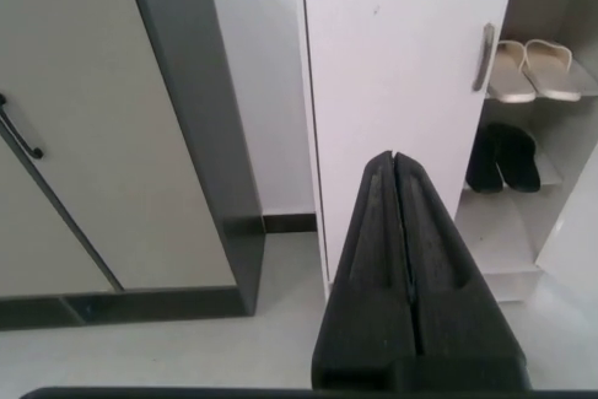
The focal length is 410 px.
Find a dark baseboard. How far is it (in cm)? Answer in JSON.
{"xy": [290, 222], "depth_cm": 116.8}
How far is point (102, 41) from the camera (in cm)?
50.4
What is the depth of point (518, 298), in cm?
102.4
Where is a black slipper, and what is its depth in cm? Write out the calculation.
Position in the image: (516, 147)
Opposite edges: (498, 163), (535, 150)
Span in pixels = √((535 - 498)² + (163 - 150)²) = 39 px
True span ≈ 8.7 cm
Distance = focal length × true span / span in pixels = 410 × 8.7 / 39 = 91.5 cm
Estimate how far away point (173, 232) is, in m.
0.755
